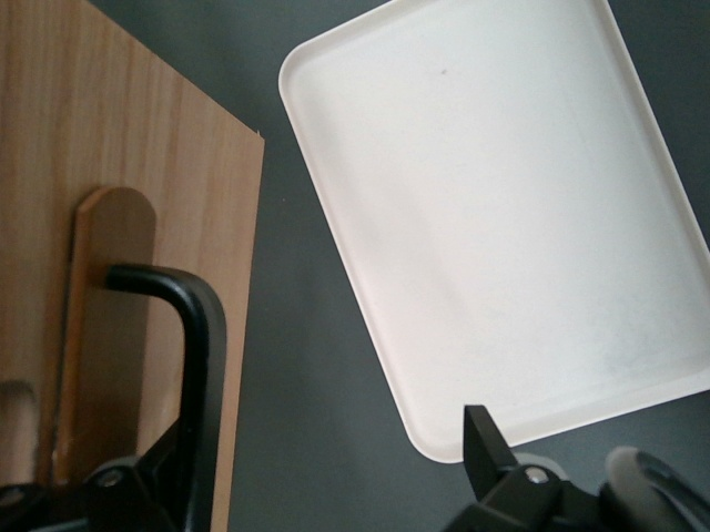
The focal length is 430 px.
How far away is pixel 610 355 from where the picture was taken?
0.345 meters

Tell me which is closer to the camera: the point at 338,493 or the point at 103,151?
the point at 103,151

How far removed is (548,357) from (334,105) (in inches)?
11.11

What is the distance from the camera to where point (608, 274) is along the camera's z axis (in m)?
0.343

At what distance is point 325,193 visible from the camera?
1.244 ft

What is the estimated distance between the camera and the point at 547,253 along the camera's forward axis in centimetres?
35.1

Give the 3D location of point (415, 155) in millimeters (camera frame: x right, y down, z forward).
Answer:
(47, -95, 366)

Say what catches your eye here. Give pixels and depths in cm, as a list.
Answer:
- black bar handle (205, 366): 10.9 cm

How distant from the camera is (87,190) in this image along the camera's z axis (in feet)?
0.377

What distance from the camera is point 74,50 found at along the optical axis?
0.109 m

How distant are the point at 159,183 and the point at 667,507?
162 millimetres

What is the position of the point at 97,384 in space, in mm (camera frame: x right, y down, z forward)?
(-73, 33, 118)

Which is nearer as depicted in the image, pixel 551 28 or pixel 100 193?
pixel 100 193

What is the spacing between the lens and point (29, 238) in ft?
0.329

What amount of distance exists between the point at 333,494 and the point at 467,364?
174mm

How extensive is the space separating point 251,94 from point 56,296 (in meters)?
0.326

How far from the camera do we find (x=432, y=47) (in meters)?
0.360
